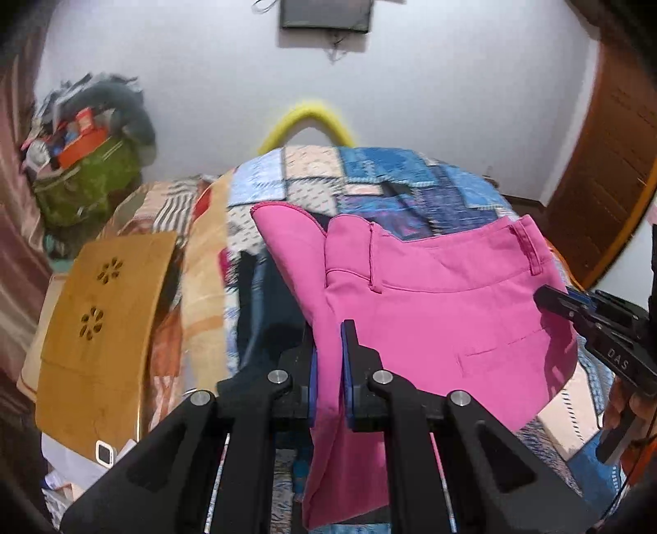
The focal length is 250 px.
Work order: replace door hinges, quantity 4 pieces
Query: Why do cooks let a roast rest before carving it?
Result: Resting helps the meat keep more of its juices when it is cut.
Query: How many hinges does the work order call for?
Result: 4 pieces
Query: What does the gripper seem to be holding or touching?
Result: A pink garment, apparently pants
Query: 69 mm: is the pants at [431, 312] farther than that from the camera?
Result: Yes.
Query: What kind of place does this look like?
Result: It looks like a bedroom with pale walls and a bed under a patchwork cover.
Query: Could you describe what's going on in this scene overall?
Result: A black two-jawed gripper is in front of a piece of bright pink clothing, above a bed with a patchwork cover. A wooden folding table lies on the left, with a stuffed green bag behind it. A second black tool and part of a hand show at the right, near a brown door.
